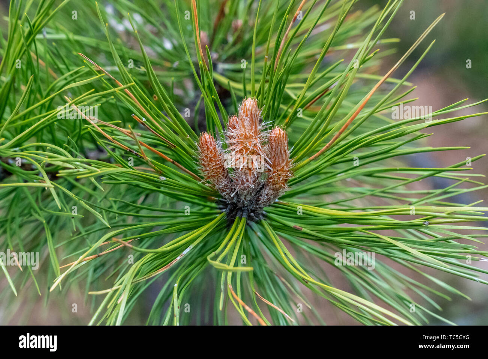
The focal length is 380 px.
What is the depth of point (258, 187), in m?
0.154
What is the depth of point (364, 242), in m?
0.147
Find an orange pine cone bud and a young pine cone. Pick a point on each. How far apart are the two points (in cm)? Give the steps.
Orange pine cone bud: at (277, 167), depth ≈ 14.4 cm
Young pine cone: at (247, 162), depth ≈ 14.0 cm
Gap in the image plane ≈ 1.2 cm
Depth gap = 14.4 - 14.0 = 0.4 cm
Total distance = sqrt(gap in the image plane^2 + depth gap^2) = sqrt(1.2^2 + 0.4^2) = 1.3 cm
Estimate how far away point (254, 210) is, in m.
0.163
